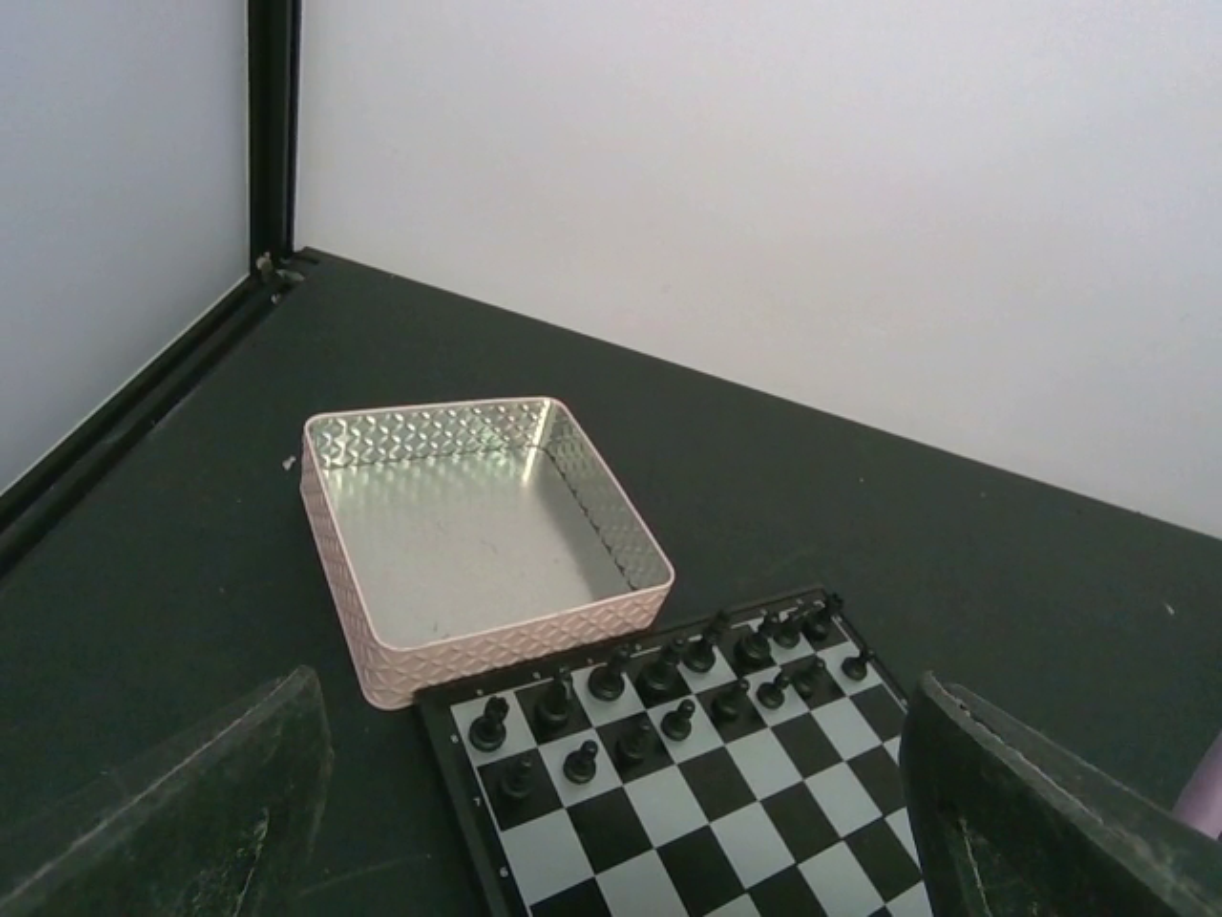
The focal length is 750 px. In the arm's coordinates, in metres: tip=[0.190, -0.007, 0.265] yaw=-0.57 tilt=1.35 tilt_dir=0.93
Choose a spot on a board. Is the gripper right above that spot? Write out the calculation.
Board: at (770, 812)
Where the gripper would land: below the picture
Offset right in the picture ≈ 0.155 m
Offset up in the picture ≈ 0.128 m
Picture right, in the arm's axes = (cos(yaw), sin(yaw)) = (cos(-0.57), sin(-0.57)) = (0.842, -0.540)
Picture up, in the arm's axes = (-sin(yaw), cos(yaw)) = (0.540, 0.842)
Move = offset right × picture right + offset up × picture up = 0.155 × (0.842, -0.540) + 0.128 × (0.540, 0.842) = (0.200, 0.024) m
New position = tip + move = (0.190, -0.007) + (0.200, 0.024) = (0.390, 0.017) m
Length of the move = √(0.200² + 0.024²) = 0.201 m
Lined up (within 0.02 m)? 0.201 ≥ 0.02, so no
